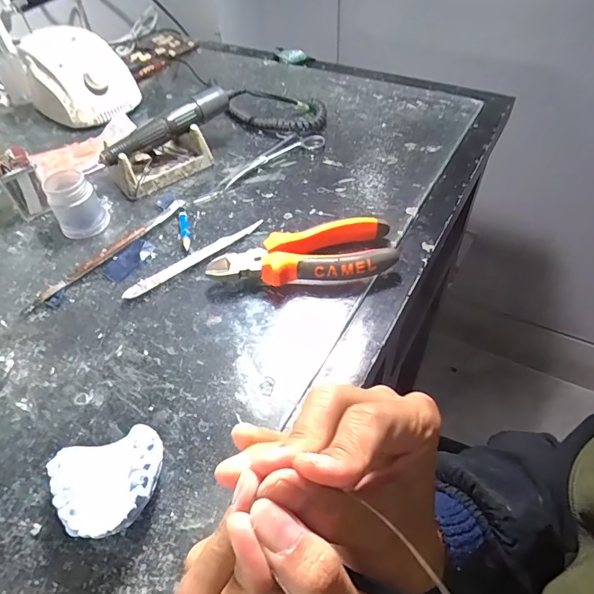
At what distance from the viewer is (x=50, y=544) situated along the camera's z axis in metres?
0.240

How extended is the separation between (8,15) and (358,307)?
57.7 cm

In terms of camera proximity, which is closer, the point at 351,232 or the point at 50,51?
the point at 351,232

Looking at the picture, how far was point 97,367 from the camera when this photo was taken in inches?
12.34

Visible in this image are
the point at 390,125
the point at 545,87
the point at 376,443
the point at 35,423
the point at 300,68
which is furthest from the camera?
the point at 545,87

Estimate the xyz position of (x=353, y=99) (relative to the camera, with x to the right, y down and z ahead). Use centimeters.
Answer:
(7.3, -25.3, 55.6)

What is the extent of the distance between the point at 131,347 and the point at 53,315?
0.078 metres

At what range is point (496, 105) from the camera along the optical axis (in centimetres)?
53.0

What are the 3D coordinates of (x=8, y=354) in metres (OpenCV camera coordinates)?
(-0.216, 0.043, 0.324)

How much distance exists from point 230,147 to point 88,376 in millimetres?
302

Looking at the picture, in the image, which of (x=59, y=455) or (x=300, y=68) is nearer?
(x=59, y=455)

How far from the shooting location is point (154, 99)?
59.5 cm

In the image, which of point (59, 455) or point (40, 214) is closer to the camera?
point (59, 455)

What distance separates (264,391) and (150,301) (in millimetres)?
128

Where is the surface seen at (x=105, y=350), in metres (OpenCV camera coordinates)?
(-0.143, 0.040, 0.323)

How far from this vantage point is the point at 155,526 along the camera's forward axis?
24.6 cm

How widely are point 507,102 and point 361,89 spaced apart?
183 millimetres

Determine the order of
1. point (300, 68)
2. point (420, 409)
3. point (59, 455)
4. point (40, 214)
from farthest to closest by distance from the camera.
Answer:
point (300, 68) → point (40, 214) → point (59, 455) → point (420, 409)

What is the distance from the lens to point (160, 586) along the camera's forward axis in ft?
0.748

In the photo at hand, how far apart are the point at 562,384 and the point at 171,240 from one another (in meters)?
1.062

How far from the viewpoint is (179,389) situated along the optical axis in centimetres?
30.1

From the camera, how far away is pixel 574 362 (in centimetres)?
103.7

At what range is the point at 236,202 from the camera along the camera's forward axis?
43.1 cm
